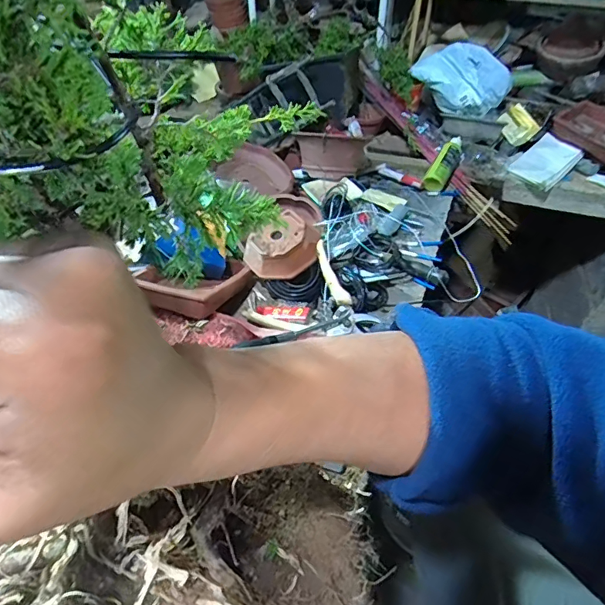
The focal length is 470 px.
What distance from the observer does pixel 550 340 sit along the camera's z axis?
0.838ft

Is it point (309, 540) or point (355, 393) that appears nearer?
point (355, 393)

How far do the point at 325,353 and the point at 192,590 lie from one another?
137 millimetres

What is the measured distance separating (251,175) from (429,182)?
1.029 ft

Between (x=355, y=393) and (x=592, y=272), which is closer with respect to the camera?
(x=355, y=393)

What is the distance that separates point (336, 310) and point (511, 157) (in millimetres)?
581

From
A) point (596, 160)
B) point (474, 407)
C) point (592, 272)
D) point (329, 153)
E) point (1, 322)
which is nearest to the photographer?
point (1, 322)

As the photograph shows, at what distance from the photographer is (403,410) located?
22.6 cm

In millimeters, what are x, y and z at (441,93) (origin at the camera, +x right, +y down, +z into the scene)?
(276, -414, 924)

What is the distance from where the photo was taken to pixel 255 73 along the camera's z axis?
34.51 inches

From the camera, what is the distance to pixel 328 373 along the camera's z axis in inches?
8.30

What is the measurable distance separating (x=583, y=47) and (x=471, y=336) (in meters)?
0.964

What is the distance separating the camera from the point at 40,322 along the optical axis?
0.113m

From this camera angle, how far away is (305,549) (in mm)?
283

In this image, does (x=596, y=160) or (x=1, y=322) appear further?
(x=596, y=160)

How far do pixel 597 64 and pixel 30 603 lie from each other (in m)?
1.195

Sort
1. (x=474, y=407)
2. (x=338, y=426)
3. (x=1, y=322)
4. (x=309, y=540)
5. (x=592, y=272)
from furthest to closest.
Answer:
(x=592, y=272), (x=309, y=540), (x=474, y=407), (x=338, y=426), (x=1, y=322)

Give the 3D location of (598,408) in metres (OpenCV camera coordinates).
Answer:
(0.144, 0.052, 0.227)

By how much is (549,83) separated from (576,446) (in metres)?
1.014

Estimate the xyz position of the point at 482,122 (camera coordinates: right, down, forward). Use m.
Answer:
(0.334, -0.334, 0.865)

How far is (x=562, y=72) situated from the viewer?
3.166ft

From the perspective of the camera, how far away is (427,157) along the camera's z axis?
902mm

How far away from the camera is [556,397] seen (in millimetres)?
236
